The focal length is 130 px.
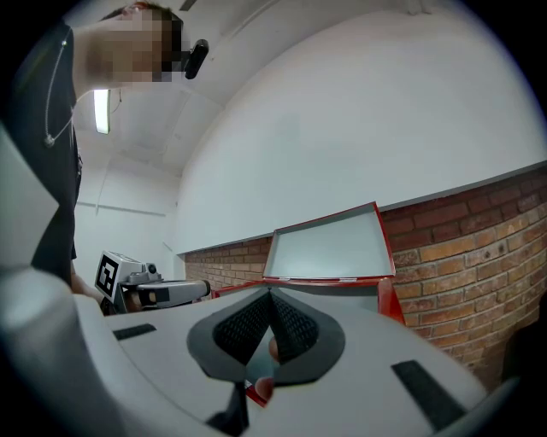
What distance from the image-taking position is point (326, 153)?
42.8 cm

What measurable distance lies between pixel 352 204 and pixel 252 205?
46.2 centimetres

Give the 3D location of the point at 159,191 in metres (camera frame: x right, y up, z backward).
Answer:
(-2.145, 0.547, -1.963)

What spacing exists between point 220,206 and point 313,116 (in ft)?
2.586

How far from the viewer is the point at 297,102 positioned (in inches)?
21.39

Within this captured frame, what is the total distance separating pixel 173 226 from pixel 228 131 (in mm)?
1955

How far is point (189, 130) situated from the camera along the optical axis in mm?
1526

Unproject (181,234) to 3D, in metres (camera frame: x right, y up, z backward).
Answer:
(-1.307, -0.200, -1.633)

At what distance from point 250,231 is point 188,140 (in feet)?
7.049

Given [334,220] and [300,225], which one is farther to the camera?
[300,225]

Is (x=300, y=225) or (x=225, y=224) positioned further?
(x=225, y=224)

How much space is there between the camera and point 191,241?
1.277 m

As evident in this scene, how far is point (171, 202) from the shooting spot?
2095 mm

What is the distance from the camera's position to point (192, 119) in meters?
1.382

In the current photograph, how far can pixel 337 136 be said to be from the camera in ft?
1.319

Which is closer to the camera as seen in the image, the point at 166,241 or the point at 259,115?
the point at 259,115

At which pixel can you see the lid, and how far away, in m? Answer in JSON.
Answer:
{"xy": [329, 247], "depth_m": 0.355}

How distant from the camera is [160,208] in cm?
192.5
